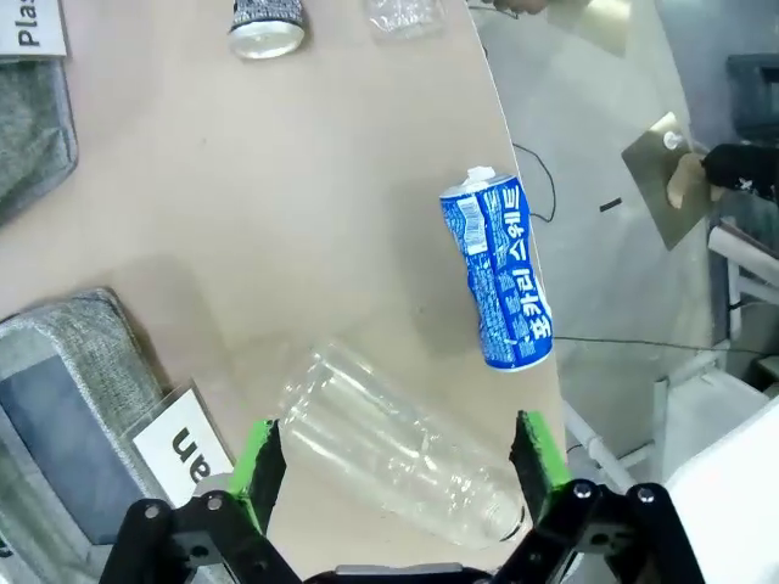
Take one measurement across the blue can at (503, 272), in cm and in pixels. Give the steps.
Actual size ≈ 13.5 cm
Edges: (474, 169), (529, 365)
Size in pixels = √((529 - 474)² + (365 - 169)²) = 204 px
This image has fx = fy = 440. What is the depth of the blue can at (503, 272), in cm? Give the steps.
Depth = focal length · actual size / size in pixels = 440 · 13.5 / 204 = 29.1 cm
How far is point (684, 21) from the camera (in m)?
1.06
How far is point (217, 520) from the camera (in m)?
0.09
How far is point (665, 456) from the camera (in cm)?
143.2
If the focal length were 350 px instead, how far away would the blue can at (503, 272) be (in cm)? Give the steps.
Depth = focal length · actual size / size in pixels = 350 · 13.5 / 204 = 23.2 cm
